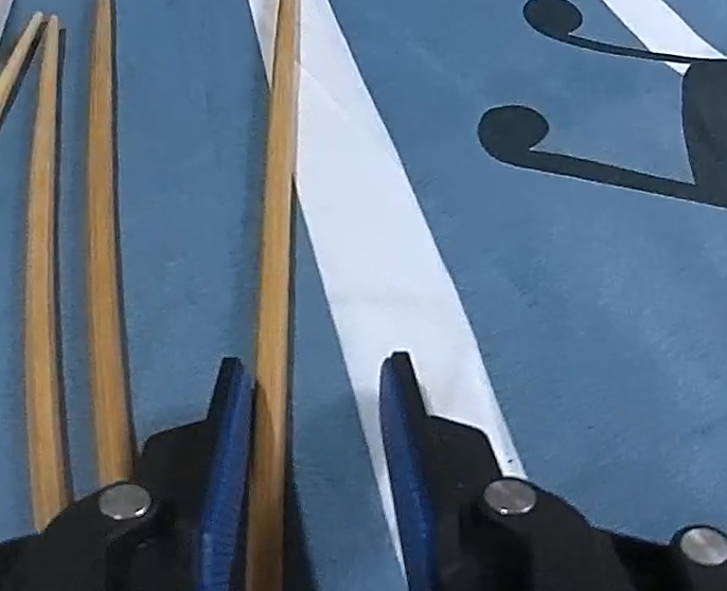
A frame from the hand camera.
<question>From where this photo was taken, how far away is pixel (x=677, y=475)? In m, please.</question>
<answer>0.119 m</answer>
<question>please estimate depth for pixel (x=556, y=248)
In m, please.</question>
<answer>0.152 m</answer>
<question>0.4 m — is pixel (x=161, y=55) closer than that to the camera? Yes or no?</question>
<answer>yes</answer>
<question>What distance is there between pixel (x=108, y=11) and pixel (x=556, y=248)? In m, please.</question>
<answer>0.179 m</answer>
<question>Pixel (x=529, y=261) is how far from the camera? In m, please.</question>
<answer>0.150 m</answer>
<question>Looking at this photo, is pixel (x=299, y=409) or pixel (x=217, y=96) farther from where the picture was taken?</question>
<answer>pixel (x=217, y=96)</answer>
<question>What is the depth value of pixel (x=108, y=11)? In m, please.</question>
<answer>0.211 m</answer>
